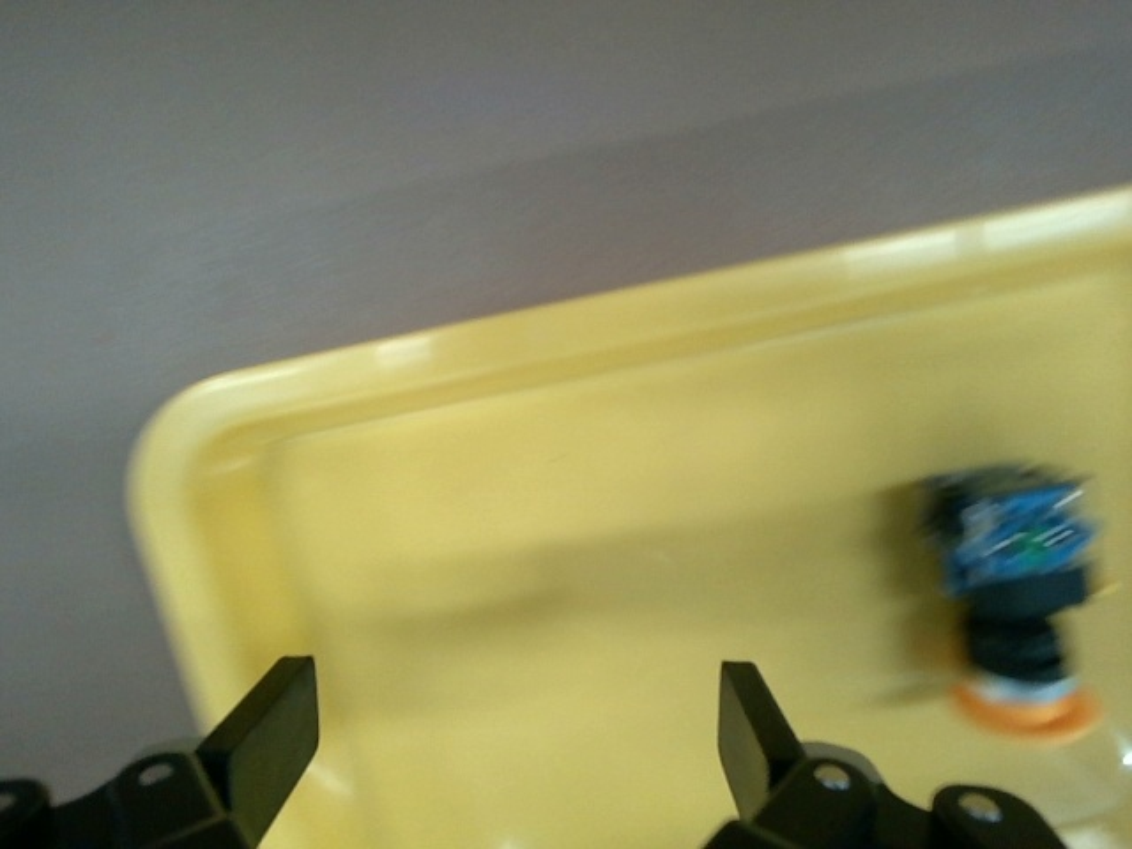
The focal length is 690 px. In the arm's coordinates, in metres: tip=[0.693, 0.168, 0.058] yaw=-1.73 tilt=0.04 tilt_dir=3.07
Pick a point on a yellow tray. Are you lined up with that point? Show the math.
Yellow tray: at (531, 336)
Where the gripper would land: (535, 581)
Offset right in the image ≈ 0.002 m
Offset up in the image ≈ 0.079 m
Image right, in the arm's axes = (cos(yaw), sin(yaw)) = (cos(-1.73), sin(-1.73)) = (-0.159, -0.987)
Image up, in the arm's axes = (-sin(yaw), cos(yaw)) = (0.987, -0.159)
Move = offset right × image right + offset up × image up = 0.002 × (-0.159, -0.987) + 0.079 × (0.987, -0.159) = (0.078, -0.015) m
Goal = tip + move = (0.693, 0.168) + (0.078, -0.015) = (0.771, 0.153) m
Length of the move = √(0.078² + (-0.015)²) = 0.079 m
Lined up (within 0.02 m)? 0.079 ≥ 0.02, so no
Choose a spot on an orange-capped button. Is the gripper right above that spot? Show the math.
Orange-capped button: at (1009, 593)
Where the gripper would land: (535, 581)
Offset right in the image ≈ 0.139 m
Offset up in the image ≈ 0.003 m
Image right, in the arm's axes = (cos(yaw), sin(yaw)) = (cos(-1.73), sin(-1.73)) = (-0.159, -0.987)
Image up, in the arm's axes = (-sin(yaw), cos(yaw)) = (0.987, -0.159)
Move = offset right × image right + offset up × image up = 0.139 × (-0.159, -0.987) + 0.003 × (0.987, -0.159) = (-0.019, -0.138) m
Goal = tip + move = (0.693, 0.168) + (-0.019, -0.138) = (0.674, 0.030) m
Length of the move = √((-0.019)² + (-0.138)²) = 0.139 m
Lined up (within 0.02 m)? 0.139 ≥ 0.02, so no
